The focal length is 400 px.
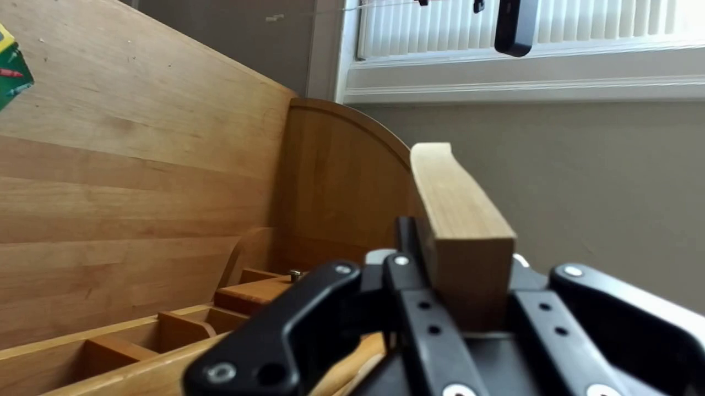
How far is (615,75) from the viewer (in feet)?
2.241

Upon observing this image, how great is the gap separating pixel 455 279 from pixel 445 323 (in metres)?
0.018

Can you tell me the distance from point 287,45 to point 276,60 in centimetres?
4.4

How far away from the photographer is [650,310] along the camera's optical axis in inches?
4.00

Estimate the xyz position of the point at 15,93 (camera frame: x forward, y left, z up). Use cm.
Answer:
(41.3, 34.7, 10.9)

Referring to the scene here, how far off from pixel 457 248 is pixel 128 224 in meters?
0.557

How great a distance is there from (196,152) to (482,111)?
52.7 centimetres

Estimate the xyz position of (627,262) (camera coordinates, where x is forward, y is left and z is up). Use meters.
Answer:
(0.669, -0.449, -0.104)

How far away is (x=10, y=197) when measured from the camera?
0.426 meters

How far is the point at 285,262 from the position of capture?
0.821m

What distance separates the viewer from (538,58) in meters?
0.738

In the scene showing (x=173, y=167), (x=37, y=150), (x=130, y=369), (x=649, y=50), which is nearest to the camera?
(x=130, y=369)

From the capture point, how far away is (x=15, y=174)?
428mm

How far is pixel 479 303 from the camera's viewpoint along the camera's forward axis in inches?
4.25

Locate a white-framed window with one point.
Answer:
(484, 77)

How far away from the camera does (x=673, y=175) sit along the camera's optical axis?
64.7 cm

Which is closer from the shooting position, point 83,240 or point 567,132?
point 83,240

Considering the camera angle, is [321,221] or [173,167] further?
[321,221]
